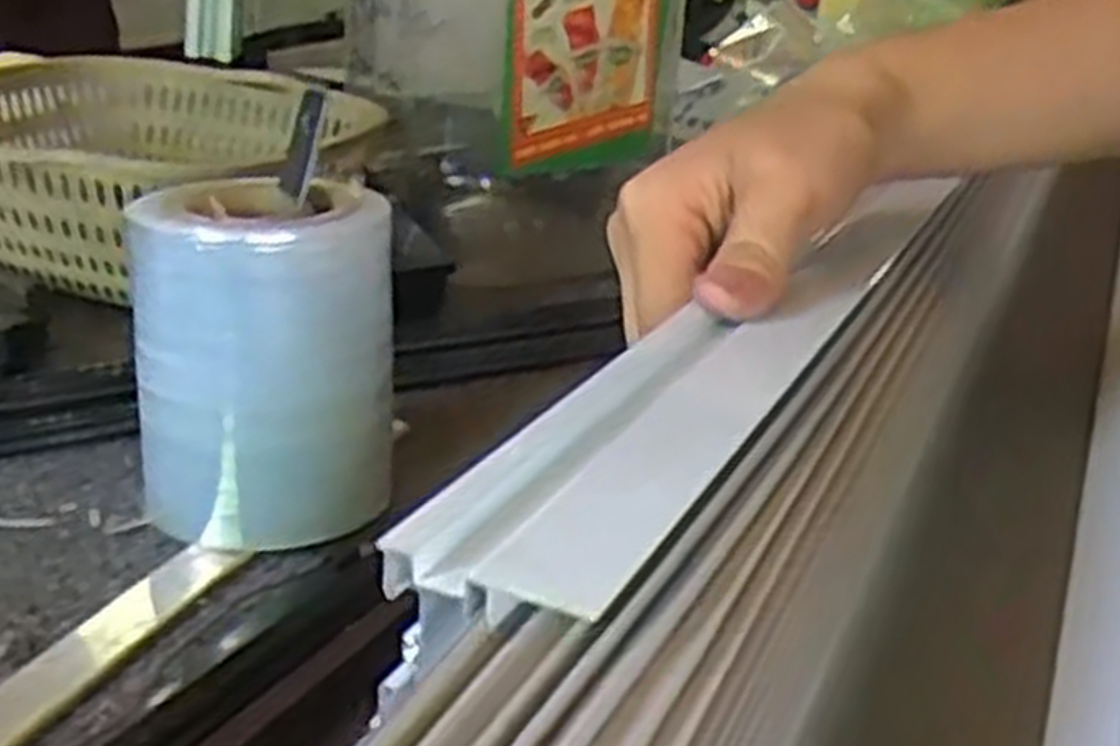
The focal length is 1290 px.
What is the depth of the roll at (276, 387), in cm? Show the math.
Opposite edges: (259, 177), (259, 554)
True span ≈ 11.9 cm
Apparent span = 554 - 177 = 377 px
Distance from the camera = focal length · true span / apparent span = 1290 · 11.9 / 377 = 40.7 cm
